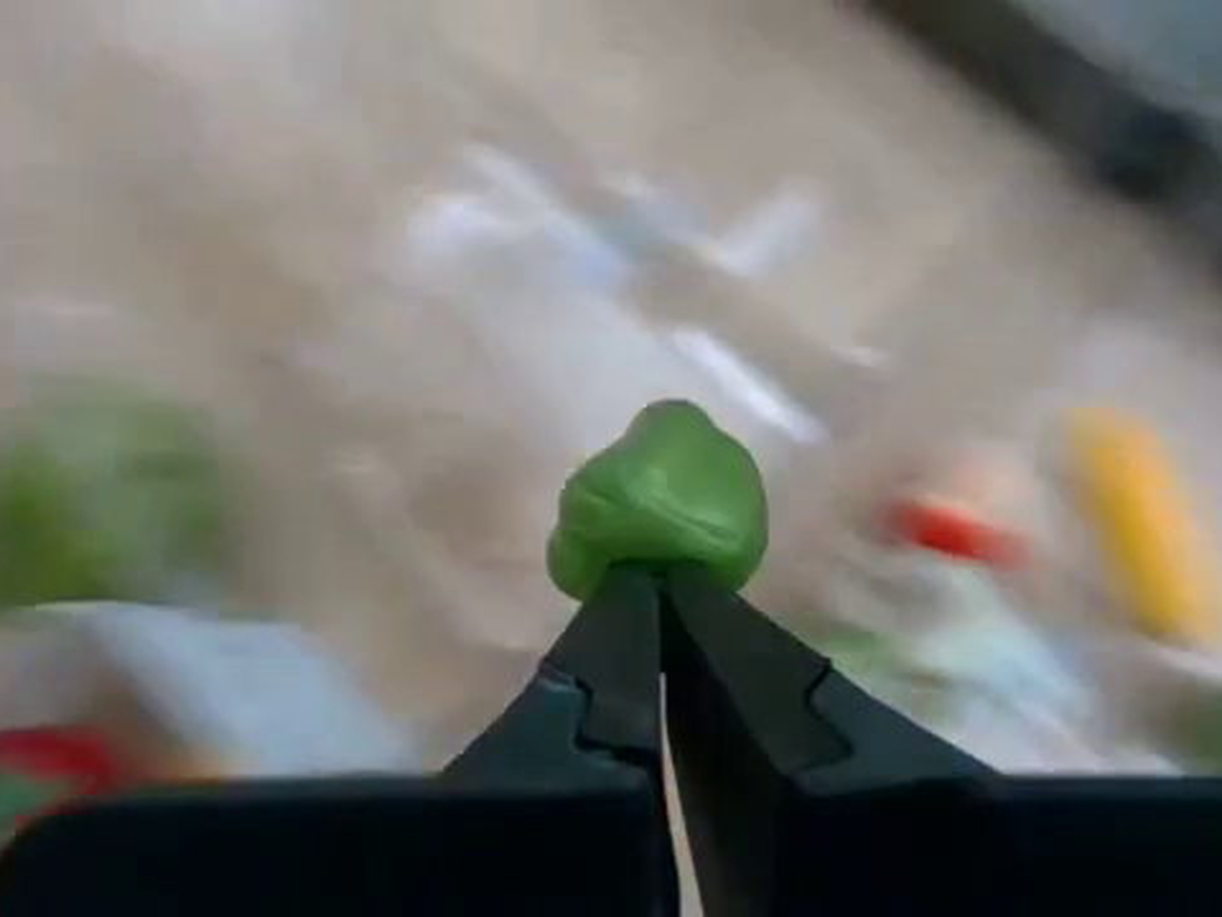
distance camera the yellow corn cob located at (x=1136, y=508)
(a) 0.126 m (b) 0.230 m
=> (b) 0.230 m
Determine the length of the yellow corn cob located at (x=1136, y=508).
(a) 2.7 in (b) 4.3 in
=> (a) 2.7 in
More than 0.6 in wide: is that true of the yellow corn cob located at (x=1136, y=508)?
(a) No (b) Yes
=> (b) Yes
